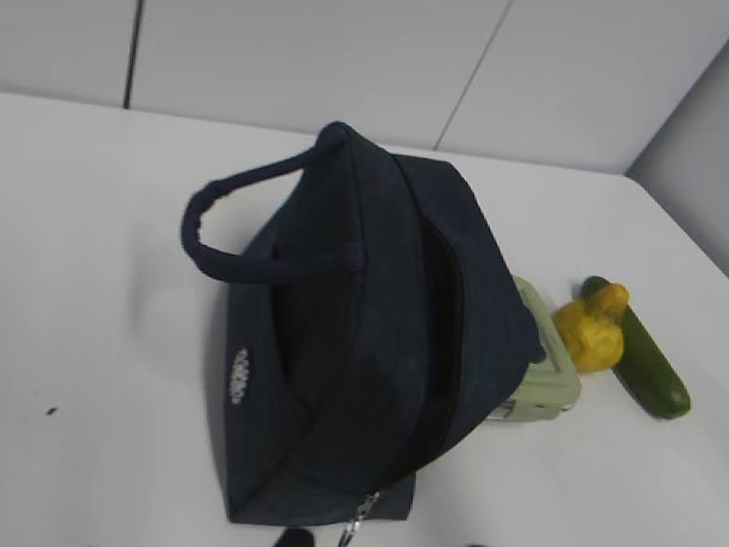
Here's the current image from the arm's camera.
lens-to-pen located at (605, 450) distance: Not in view.
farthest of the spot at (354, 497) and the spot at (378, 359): The spot at (354, 497).
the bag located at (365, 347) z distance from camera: 0.270 metres.
